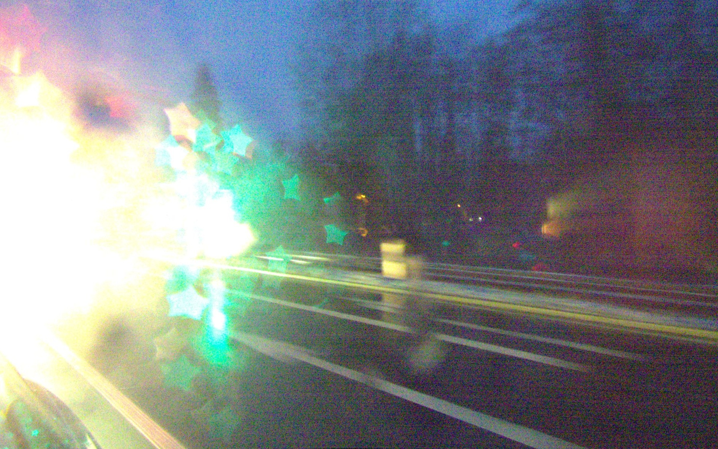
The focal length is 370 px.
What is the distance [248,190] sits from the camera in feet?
233

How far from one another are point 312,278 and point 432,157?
41.4 meters

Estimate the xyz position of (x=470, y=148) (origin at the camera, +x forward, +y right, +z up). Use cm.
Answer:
(5380, 1692, 1048)

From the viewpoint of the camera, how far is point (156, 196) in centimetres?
5776

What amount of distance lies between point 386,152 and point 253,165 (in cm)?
5046

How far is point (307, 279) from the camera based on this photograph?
33.9 ft

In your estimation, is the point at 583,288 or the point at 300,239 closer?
the point at 583,288

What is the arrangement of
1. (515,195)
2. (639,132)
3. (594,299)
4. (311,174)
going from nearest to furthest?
(594,299)
(639,132)
(515,195)
(311,174)

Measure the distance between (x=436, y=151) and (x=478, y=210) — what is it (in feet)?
50.9

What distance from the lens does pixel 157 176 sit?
73077mm

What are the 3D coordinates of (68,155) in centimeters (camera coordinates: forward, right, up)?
(7705, -5881, 1370)

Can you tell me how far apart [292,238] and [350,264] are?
17083mm

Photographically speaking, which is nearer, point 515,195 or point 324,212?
point 515,195

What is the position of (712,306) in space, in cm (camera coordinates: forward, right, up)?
(710, 684, -153)

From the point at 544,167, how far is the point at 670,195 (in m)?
6.52

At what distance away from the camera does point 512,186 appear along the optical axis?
2674cm

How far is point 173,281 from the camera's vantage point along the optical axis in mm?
10500

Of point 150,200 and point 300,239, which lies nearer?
point 300,239

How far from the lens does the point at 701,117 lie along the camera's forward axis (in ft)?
54.9

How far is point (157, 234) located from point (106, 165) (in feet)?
139

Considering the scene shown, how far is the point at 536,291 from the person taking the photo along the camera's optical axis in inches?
362

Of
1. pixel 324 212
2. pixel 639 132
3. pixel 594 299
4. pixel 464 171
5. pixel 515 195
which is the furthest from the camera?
pixel 464 171

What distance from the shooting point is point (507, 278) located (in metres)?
11.2
